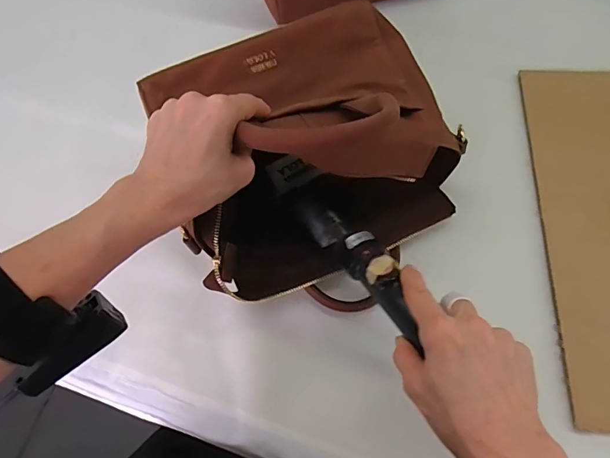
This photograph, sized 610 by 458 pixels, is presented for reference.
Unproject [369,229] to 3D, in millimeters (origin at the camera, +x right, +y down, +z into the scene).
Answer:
(65, 0, 444)

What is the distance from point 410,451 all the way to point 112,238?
296 millimetres

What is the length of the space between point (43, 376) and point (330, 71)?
0.348 metres

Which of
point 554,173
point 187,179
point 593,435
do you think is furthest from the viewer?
point 554,173

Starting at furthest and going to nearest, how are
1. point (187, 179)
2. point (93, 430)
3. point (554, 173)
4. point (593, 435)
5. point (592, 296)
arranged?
point (93, 430) > point (554, 173) > point (592, 296) > point (593, 435) > point (187, 179)

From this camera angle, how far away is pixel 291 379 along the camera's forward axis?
0.401m

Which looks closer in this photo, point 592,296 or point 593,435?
point 593,435

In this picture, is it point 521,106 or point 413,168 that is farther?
point 521,106

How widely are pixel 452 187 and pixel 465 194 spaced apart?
0.049 ft

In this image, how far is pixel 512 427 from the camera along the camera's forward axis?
23.3 cm

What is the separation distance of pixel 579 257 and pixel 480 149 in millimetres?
149

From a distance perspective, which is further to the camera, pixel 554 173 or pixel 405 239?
pixel 554 173

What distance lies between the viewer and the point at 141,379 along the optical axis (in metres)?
0.406

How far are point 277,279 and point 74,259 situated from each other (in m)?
0.196

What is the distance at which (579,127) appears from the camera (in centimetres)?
49.8

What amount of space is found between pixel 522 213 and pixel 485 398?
0.867ft

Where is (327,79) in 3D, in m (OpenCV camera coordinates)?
(0.022, -0.147, 0.432)

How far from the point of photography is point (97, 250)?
0.820 ft

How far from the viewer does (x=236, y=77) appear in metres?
0.420

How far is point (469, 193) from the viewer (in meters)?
0.452

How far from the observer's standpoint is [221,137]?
0.947 ft

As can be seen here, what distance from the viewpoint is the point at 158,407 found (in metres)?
0.396

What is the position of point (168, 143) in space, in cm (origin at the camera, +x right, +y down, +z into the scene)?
(-8.9, -5.6, 28.6)
